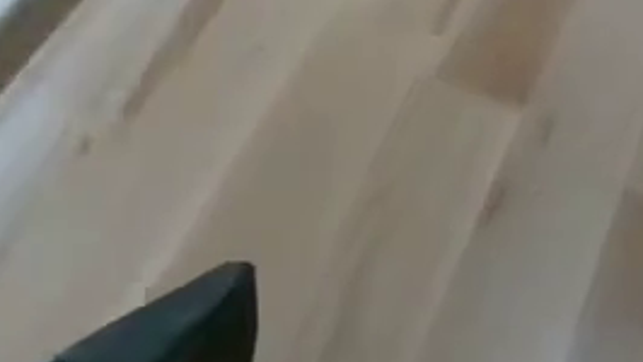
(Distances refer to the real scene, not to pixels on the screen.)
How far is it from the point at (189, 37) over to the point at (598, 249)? About 18.0 centimeters.
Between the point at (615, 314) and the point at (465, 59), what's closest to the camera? The point at (615, 314).
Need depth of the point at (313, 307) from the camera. About 26.0 centimeters.
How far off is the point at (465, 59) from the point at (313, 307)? About 11.8 centimeters.
